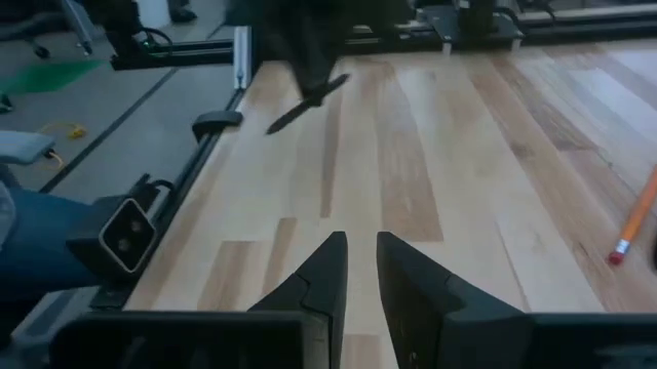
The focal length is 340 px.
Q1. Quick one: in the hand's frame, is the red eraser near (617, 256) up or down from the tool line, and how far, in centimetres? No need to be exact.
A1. 7 down

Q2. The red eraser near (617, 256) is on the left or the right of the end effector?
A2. right

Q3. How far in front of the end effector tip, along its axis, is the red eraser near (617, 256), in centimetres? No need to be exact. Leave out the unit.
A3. 10

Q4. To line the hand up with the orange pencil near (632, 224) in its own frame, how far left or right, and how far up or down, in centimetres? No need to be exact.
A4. 22 right and 6 down

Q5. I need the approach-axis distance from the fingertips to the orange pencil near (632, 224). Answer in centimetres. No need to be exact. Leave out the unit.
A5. 13

